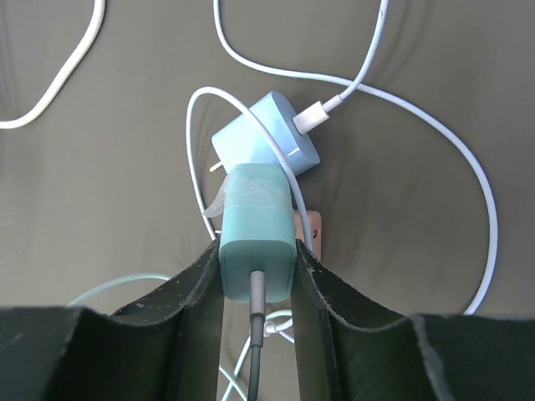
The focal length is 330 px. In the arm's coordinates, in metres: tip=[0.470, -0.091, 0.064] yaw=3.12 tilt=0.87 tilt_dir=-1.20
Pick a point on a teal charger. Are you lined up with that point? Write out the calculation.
Teal charger: pixel (259, 225)
Where the gripper would land if it went straight down: (259, 247)
Gap right in the image ≈ 0.009 m
Gap up in the image ≈ 0.013 m
Image right, in the arm's axes = (cos(yaw), sin(yaw)) = (cos(3.12), sin(3.12)) = (-1.000, 0.022)
Image up, in the arm's axes = (-sin(yaw), cos(yaw)) = (-0.022, -1.000)
Move = gap right * image right + gap up * image up = 0.009 * (-1.000, 0.022) + 0.013 * (-0.022, -1.000) = (-0.009, -0.013) m
Goal = tip + move = (0.470, -0.091) + (-0.009, -0.013) = (0.461, -0.104) m
Distance to move = sqrt((-0.009)^2 + (-0.013)^2) = 0.016 m
Lined up (within 0.02 m)? 0.016 < 0.02, so yes
